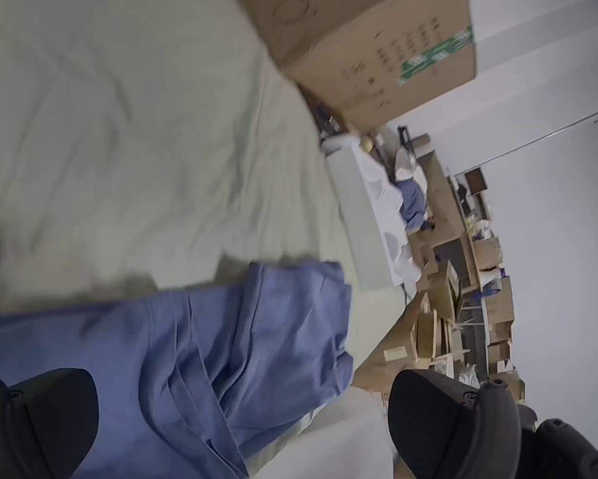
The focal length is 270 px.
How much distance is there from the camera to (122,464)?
104 mm

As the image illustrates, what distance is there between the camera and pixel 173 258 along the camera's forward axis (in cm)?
19.9

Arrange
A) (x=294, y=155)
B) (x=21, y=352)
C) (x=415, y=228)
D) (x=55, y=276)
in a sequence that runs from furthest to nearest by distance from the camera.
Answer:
(x=415, y=228)
(x=294, y=155)
(x=55, y=276)
(x=21, y=352)

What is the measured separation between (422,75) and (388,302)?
64.7 centimetres

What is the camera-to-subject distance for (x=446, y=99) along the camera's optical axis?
2.02 metres

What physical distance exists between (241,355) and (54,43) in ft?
1.13

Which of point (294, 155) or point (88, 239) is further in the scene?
point (294, 155)

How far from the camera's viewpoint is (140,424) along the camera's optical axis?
12.3 centimetres

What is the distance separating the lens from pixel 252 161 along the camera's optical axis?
1.072 feet

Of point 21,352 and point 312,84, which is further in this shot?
point 312,84

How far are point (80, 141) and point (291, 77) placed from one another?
53.3cm

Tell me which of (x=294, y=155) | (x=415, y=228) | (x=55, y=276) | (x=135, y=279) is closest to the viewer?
(x=55, y=276)

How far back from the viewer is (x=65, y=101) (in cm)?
14.4

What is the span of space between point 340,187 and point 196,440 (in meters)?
0.47

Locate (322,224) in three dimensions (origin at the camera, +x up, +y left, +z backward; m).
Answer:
(0.023, -0.038, -0.427)

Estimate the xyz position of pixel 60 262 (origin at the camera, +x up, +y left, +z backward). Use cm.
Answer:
(-1.5, 15.1, -12.4)

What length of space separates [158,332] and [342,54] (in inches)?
25.17

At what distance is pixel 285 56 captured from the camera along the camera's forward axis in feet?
1.71

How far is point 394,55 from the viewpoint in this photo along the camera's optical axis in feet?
1.82

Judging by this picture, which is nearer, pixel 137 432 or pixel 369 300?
pixel 137 432

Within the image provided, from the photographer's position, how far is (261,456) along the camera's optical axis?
0.21 meters

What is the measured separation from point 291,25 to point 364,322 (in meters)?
0.66

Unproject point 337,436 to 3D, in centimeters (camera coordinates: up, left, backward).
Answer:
(-25.8, -6.4, -29.6)
